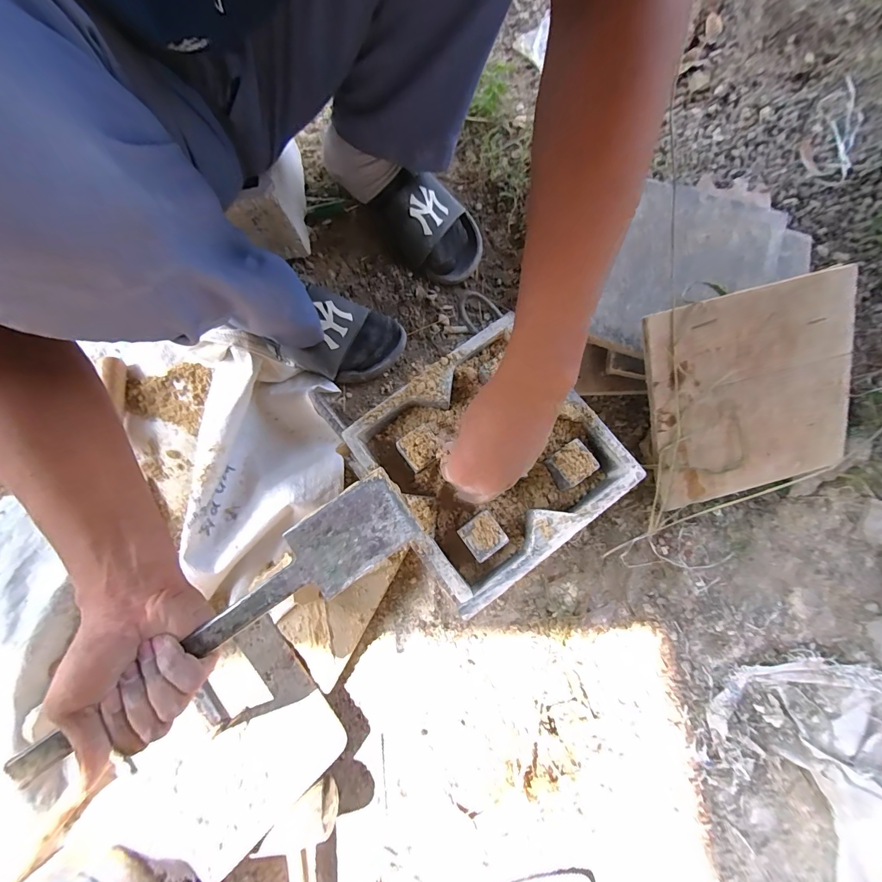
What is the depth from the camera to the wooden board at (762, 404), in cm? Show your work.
Edges: (856, 266), (663, 509)
Physical size across the view ≈ 38.1 cm
Size in the image = √((856 - 663)² + (509 - 266)²) = 310 px
Focal length ≈ 380 px
Distance = focal length · physical size / size in the image = 380 · 38.1 / 310 = 46.7 cm
